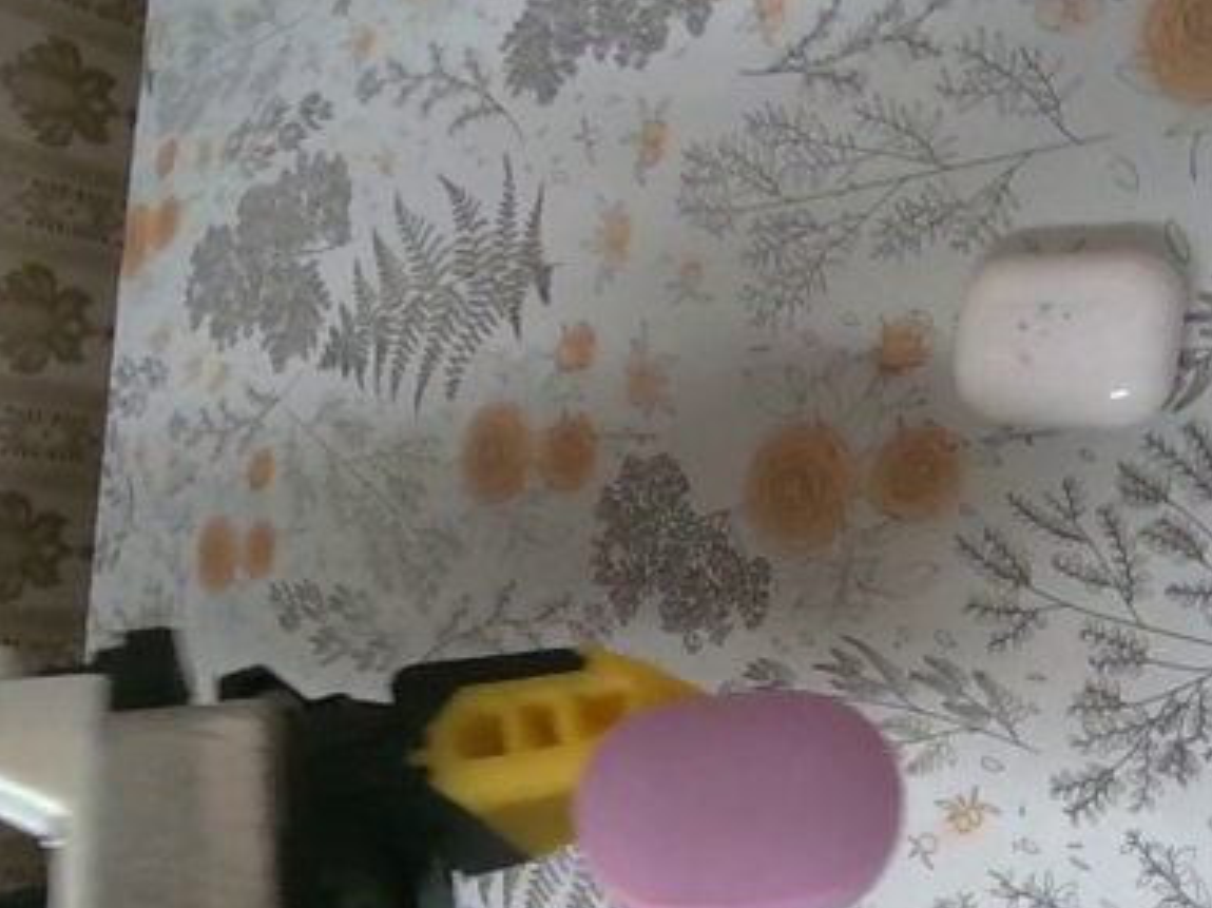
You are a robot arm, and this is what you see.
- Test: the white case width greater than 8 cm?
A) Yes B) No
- B)
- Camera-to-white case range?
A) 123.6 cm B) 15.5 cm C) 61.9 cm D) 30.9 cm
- D)
